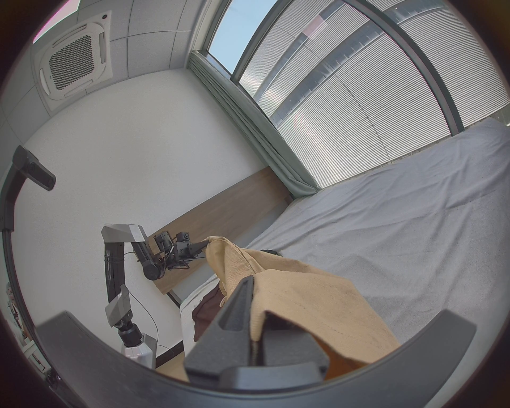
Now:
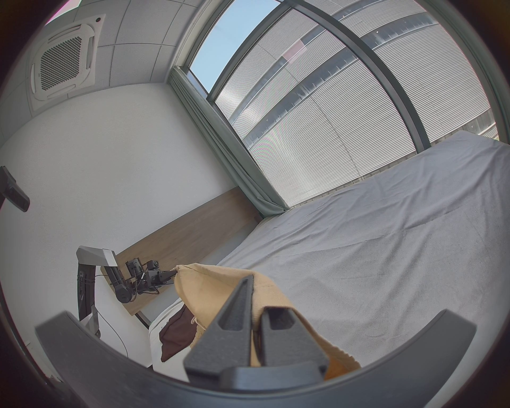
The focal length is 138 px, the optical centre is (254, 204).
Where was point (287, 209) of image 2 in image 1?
[319, 189]
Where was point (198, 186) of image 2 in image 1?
[228, 166]
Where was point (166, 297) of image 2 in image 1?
[200, 274]
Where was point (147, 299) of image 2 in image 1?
[181, 277]
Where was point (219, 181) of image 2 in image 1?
[249, 161]
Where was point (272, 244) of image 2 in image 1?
[308, 224]
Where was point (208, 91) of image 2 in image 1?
[231, 72]
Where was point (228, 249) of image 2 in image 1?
[259, 229]
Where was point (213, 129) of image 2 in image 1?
[240, 109]
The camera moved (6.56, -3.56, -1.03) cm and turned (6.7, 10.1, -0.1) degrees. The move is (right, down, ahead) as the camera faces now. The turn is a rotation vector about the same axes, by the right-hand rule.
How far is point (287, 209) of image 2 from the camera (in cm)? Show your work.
Match in image 1: (319, 189)
Lens distortion: small
Without the rotation = (319, 189) rotated by (-6.7, -10.1, 0.1) degrees = (291, 206)
Shift in x = 291 - 287 = 4 px, too small to triangulate
Depth ≈ 138.5 cm
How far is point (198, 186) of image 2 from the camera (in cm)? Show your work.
Match in image 1: (228, 166)
Lens distortion: small
Without the rotation = (228, 166) rotated by (-6.7, -10.1, 0.1) degrees = (203, 181)
Shift in x = 203 - 198 = 5 px, too small to triangulate
Depth ≈ 128.8 cm
